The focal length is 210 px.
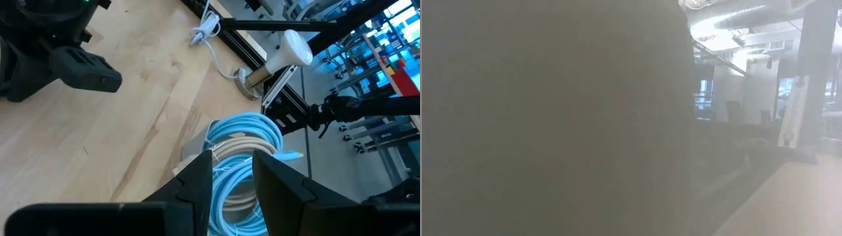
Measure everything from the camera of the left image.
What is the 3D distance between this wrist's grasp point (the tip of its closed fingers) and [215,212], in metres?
0.20

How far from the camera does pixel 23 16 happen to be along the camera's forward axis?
0.18 m

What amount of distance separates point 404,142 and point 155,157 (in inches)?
173.82

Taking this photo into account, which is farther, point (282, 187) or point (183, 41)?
point (183, 41)

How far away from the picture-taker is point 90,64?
0.661 ft

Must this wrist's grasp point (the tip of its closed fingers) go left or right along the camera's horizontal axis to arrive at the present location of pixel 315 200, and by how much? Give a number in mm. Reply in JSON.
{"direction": "right", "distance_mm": 19}

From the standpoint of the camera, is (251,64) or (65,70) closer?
(65,70)

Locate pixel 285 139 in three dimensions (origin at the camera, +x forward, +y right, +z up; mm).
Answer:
(2352, 813, -212)

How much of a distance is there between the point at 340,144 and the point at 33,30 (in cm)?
396.6

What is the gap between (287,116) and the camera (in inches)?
29.11

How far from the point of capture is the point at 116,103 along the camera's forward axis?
31.0 centimetres

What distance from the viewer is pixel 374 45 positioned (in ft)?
13.81

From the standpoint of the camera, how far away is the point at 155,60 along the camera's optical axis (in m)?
0.40

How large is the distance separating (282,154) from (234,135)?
0.08 m

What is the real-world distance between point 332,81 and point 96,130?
5502mm

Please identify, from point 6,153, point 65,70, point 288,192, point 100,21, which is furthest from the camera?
point 100,21

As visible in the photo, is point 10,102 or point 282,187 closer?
point 282,187

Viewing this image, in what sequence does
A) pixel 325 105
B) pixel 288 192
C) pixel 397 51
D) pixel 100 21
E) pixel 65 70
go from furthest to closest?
pixel 397 51 > pixel 325 105 > pixel 100 21 > pixel 65 70 > pixel 288 192

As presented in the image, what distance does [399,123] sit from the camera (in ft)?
11.15

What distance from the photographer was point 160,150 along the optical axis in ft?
1.06

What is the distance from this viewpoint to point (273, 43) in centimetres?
342.8

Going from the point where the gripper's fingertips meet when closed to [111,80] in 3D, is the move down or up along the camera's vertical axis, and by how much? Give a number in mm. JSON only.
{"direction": "up", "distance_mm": 60}

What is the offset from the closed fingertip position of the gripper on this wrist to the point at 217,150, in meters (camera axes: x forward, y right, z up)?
(0.181, -0.002, -0.022)

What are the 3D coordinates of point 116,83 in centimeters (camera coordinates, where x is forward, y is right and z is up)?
(22.6, -10.2, 3.9)

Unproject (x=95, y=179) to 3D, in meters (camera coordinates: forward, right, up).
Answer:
(0.251, -0.138, -0.071)

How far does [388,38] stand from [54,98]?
17.914ft

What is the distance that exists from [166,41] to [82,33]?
235 millimetres
